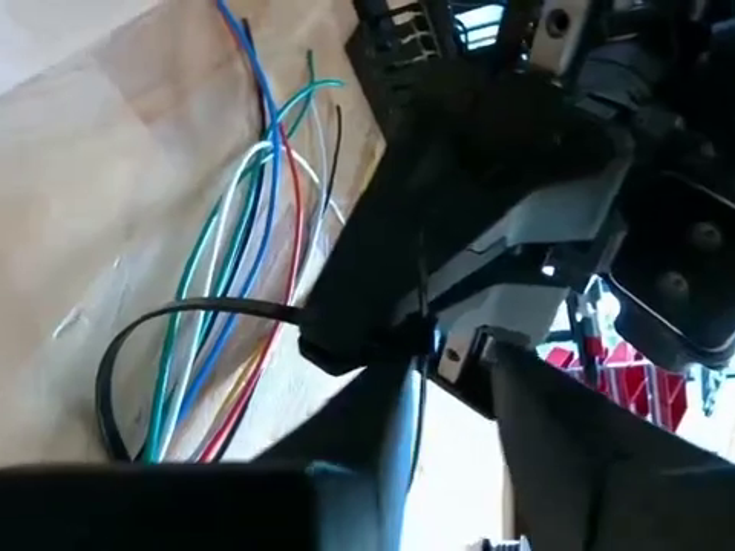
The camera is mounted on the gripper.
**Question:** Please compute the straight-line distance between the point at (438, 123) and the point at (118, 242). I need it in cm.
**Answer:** 9.9

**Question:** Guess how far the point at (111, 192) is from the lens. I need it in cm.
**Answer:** 15.2

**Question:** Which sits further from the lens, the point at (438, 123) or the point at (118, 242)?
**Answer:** point at (118, 242)

